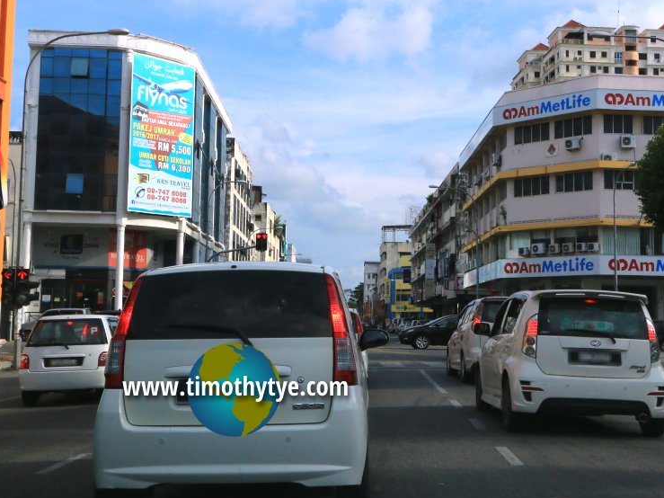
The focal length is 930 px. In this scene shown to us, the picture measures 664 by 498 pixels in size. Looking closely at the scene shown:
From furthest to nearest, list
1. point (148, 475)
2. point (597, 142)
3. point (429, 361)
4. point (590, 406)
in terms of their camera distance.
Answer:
1. point (597, 142)
2. point (429, 361)
3. point (590, 406)
4. point (148, 475)

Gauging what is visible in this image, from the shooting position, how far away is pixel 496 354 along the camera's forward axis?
1230 cm

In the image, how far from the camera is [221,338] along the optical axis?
609cm

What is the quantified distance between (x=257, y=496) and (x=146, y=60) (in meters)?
54.3

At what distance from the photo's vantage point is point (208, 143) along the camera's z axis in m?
70.7

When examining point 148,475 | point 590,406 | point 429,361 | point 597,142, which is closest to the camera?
point 148,475

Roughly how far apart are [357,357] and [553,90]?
1998 inches

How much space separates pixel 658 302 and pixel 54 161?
3786 cm

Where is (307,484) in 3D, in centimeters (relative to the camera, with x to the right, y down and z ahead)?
(-15, 151, 602)

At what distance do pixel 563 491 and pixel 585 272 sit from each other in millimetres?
46669

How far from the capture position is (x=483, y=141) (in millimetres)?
60661

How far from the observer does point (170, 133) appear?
5956 centimetres

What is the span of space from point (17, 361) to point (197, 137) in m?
39.0

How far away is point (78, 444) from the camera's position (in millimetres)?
11016

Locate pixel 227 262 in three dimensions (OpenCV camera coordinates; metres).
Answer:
(-0.71, 0.09, 6.41)

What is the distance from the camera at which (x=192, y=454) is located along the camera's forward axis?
5946mm

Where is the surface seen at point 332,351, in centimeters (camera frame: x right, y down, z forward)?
(1, 67, 610)

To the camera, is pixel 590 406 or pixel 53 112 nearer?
pixel 590 406

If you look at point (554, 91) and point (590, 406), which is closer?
point (590, 406)

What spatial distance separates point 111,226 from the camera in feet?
196

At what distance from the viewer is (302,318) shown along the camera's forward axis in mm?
6173

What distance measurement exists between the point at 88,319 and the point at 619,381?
9861 mm

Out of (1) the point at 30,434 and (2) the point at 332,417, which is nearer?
(2) the point at 332,417
